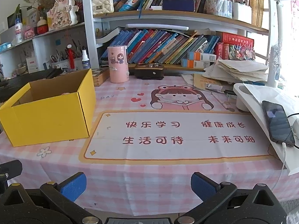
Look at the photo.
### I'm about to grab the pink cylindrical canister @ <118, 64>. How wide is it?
8.3cm.

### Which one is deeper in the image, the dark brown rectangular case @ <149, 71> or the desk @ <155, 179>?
The dark brown rectangular case.

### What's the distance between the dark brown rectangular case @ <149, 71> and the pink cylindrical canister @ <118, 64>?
14.2cm.

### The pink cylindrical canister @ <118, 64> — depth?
63.1cm.

